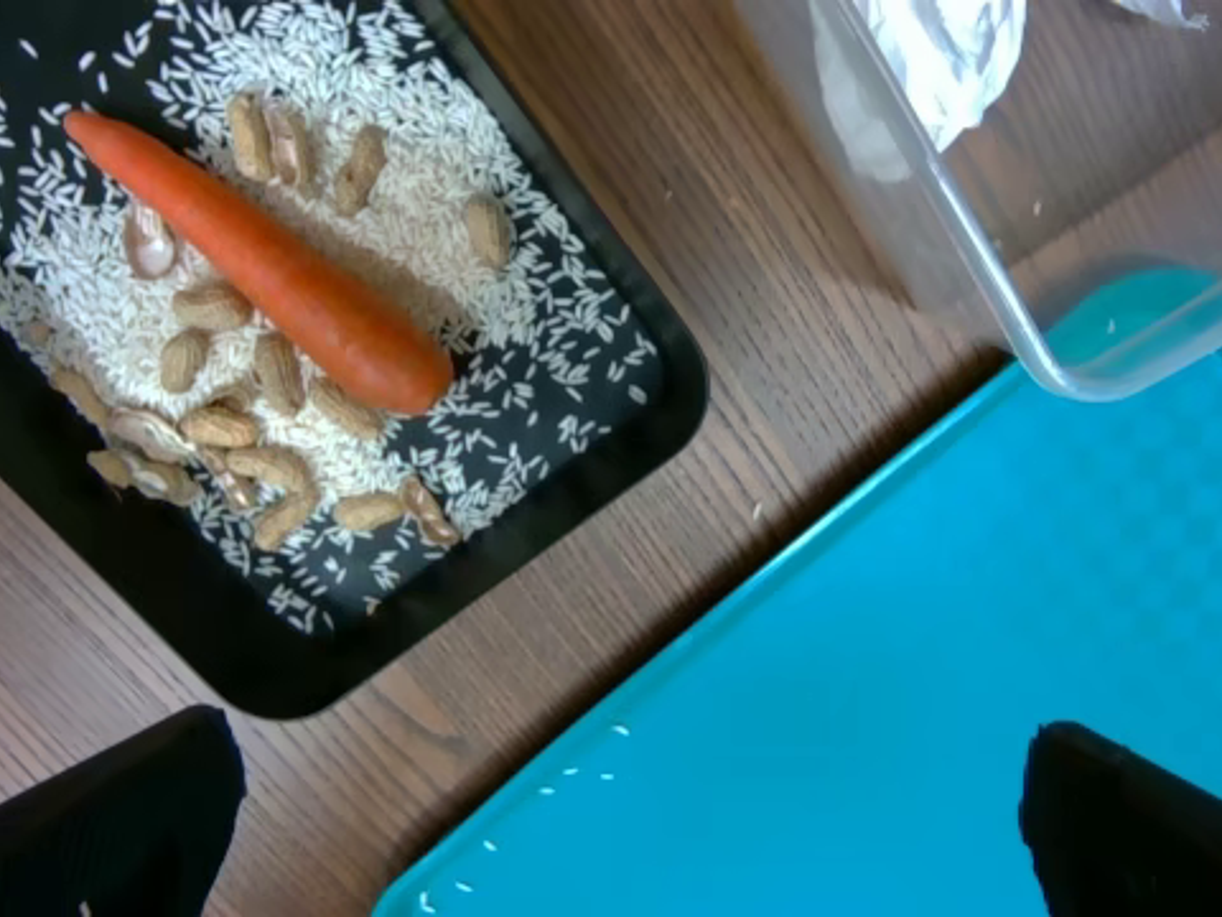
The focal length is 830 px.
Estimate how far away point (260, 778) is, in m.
0.316
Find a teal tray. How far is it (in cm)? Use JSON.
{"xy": [1144, 569], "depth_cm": 31.0}
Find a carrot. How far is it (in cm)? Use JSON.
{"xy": [339, 319], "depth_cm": 24.6}
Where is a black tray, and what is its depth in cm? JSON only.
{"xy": [278, 671], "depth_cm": 28.4}
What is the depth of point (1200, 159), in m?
0.277
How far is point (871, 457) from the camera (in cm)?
29.6
